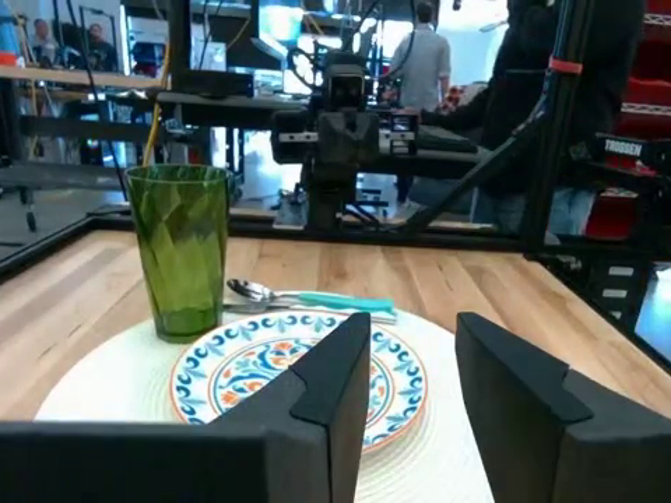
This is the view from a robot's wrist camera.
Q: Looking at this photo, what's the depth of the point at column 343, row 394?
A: The point at column 343, row 394 sits about 6.6 centimetres away.
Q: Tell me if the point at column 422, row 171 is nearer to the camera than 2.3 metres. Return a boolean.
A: True
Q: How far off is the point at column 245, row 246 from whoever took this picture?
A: 74.8 centimetres, roughly.
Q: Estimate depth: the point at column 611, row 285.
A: The point at column 611, row 285 sits about 81.2 centimetres away.
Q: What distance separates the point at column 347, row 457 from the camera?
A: Somewhere near 6.9 centimetres.
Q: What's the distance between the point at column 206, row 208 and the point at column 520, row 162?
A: 62.4 centimetres
